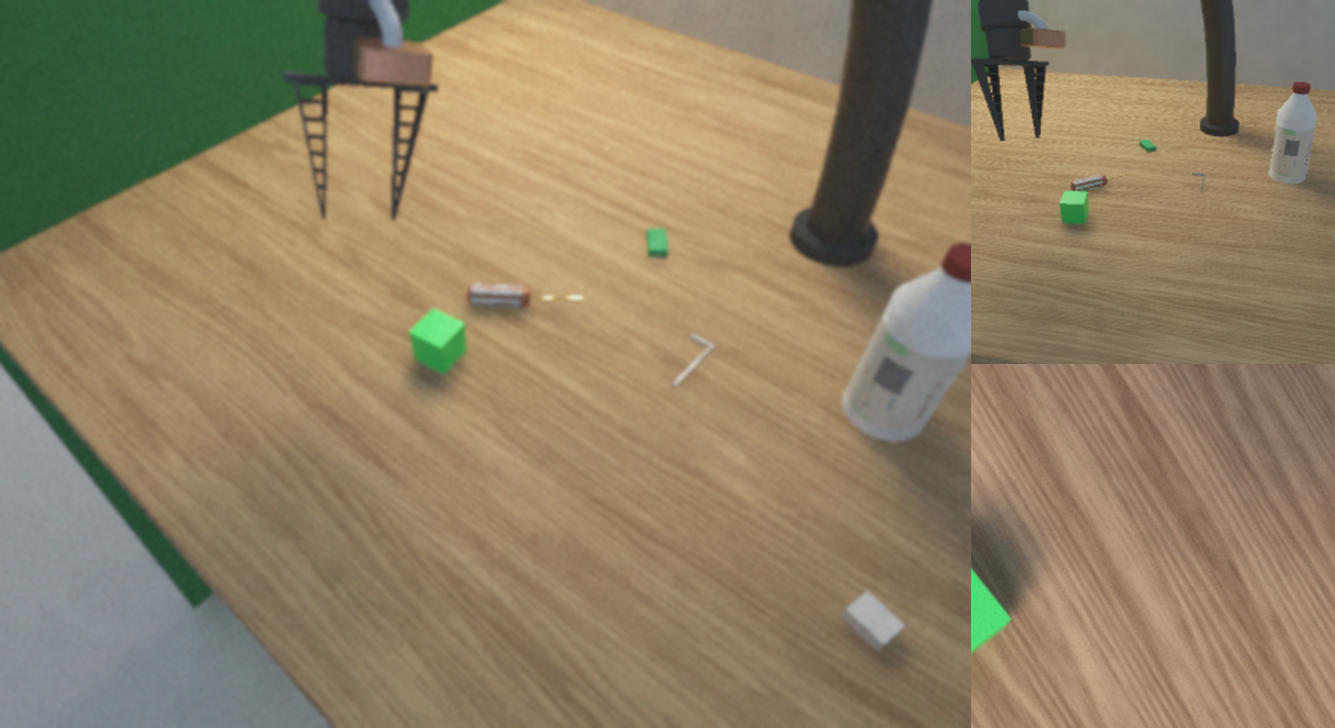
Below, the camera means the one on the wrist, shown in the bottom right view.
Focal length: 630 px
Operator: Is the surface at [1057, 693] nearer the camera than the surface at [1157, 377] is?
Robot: yes
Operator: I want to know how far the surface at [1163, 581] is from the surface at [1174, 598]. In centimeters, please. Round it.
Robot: 1
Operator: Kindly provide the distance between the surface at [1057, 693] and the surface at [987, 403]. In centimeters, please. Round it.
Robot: 13
